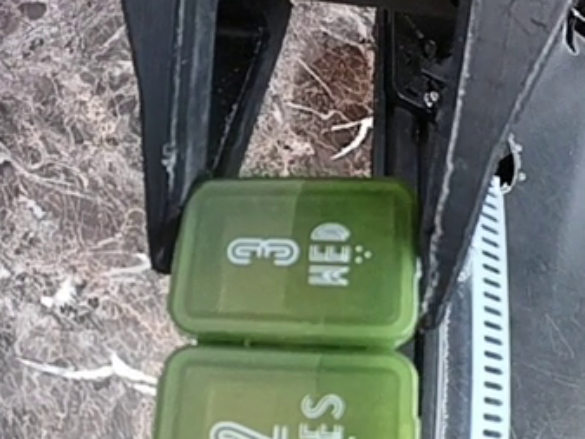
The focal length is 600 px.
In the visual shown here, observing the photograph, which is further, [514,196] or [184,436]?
[514,196]

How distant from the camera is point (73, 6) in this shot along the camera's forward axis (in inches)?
13.16

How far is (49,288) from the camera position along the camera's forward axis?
265 mm

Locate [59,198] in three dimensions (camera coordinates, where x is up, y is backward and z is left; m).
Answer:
(0.011, -0.285, 0.117)

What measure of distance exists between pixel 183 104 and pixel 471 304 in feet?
1.105

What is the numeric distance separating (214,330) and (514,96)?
5.9 cm

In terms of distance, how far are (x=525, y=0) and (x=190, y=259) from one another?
6.7 cm

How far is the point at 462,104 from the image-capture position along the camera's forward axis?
0.288 ft

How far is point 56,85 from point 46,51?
0.99 inches

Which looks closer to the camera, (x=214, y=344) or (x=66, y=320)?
(x=214, y=344)

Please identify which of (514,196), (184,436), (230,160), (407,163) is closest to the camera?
(184,436)

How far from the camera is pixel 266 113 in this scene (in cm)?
37.4

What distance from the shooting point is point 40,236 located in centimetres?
27.2

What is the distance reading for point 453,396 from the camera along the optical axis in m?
0.356

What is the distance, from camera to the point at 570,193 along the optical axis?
0.520 m

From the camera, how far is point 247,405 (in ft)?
0.284

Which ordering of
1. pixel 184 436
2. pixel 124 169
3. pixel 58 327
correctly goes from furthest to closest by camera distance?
1. pixel 124 169
2. pixel 58 327
3. pixel 184 436

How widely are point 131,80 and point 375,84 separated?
19.1 cm

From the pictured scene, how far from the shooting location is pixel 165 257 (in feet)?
0.347

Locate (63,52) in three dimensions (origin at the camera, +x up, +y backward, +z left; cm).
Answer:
(9.7, -31.8, 13.1)

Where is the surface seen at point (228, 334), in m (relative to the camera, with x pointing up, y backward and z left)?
(-0.018, -0.092, 0.010)
